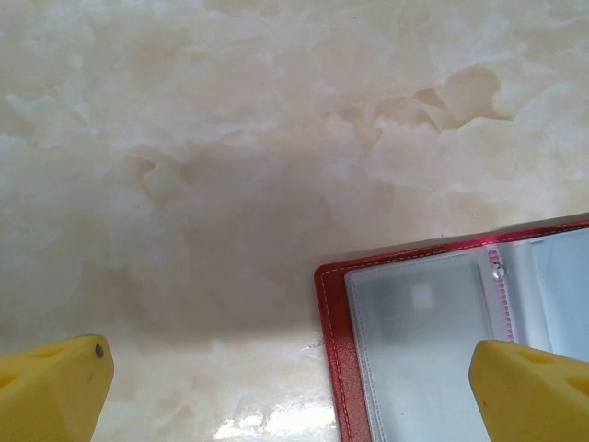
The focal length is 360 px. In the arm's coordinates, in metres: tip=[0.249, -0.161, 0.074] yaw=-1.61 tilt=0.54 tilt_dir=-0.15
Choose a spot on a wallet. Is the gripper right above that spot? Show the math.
Wallet: pixel (408, 313)
Spot straight below the gripper: (281, 315)
Gap right in the image ~ 0.056 m
Gap up in the image ~ 0.001 m
Image right, in the arm's axes = (cos(yaw), sin(yaw)) = (cos(-1.61), sin(-1.61)) = (-0.039, -0.999)
Image up, in the arm's axes = (-sin(yaw), cos(yaw)) = (0.999, -0.039)
Move = gap right * image right + gap up * image up = 0.056 * (-0.039, -0.999) + 0.001 * (0.999, -0.039) = (-0.001, -0.056) m
New position = tip + move = (0.249, -0.161) + (-0.001, -0.056) = (0.248, -0.217) m
Distance to move = sqrt((-0.001)**2 + (-0.056)**2) = 0.056 m
Lined up (within 0.02 m)? 0.056 >= 0.02, so no
